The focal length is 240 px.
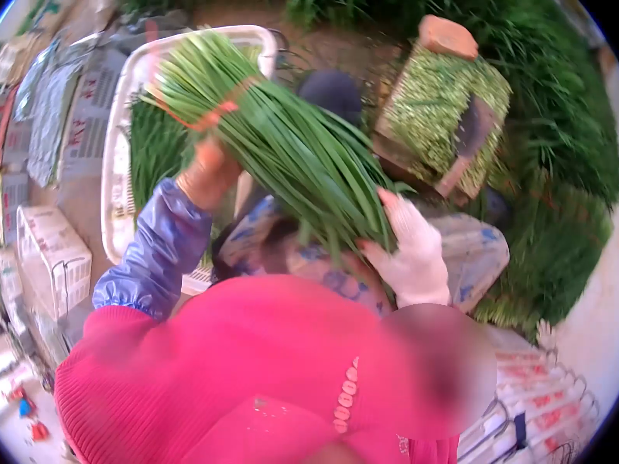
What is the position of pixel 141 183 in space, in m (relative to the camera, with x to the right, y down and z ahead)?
(-0.489, -0.139, 0.556)

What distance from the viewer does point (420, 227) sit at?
238mm

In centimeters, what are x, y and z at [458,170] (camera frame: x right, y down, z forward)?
(35.9, -14.4, 47.5)

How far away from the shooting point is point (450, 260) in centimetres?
38.6

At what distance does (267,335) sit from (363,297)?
140mm

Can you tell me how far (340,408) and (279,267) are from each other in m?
0.19

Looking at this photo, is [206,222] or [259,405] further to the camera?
[206,222]

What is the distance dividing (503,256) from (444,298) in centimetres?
24.7

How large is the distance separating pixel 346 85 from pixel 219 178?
2.169ft

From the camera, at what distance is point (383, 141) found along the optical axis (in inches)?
20.83

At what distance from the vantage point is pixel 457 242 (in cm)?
39.0

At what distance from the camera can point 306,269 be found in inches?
11.39

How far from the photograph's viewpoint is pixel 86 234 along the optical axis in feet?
2.68

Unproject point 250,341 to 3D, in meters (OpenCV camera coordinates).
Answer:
(-0.047, 0.089, 0.174)

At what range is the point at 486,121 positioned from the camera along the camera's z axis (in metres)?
0.44

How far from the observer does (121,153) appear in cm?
50.8

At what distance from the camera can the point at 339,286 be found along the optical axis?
282 millimetres

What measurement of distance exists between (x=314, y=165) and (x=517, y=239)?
3.074 ft

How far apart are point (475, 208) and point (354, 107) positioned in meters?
0.54
